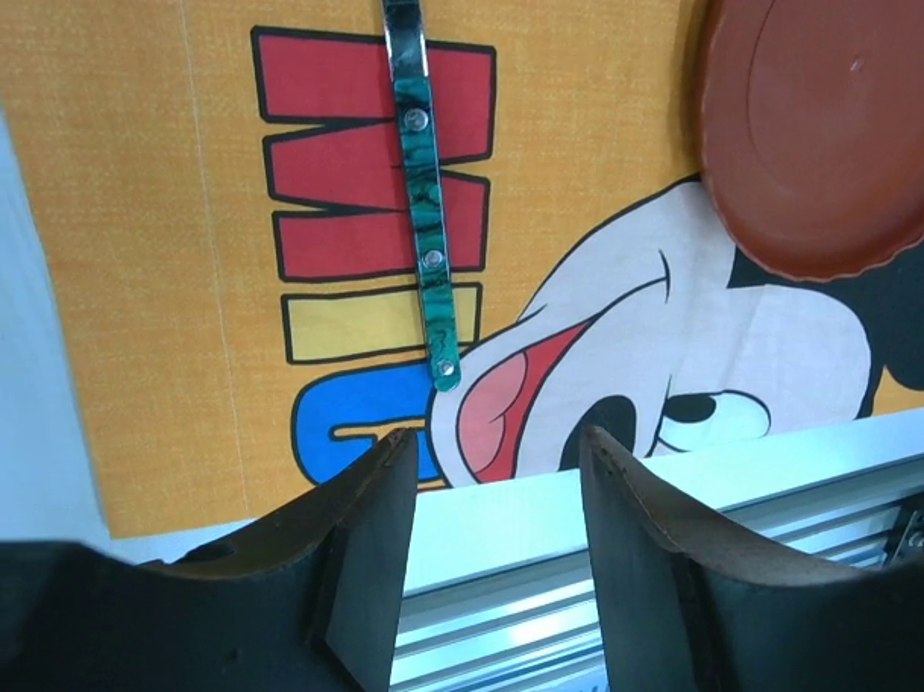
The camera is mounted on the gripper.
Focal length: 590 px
Along the tool's pointing axis, how far past the tip is the round reddish-brown plastic plate located at (835, 106)? A rough figure will do.
Answer: 16 cm
Side of the round reddish-brown plastic plate located at (835, 106) with respect to the end effector: left or right?
Answer: right
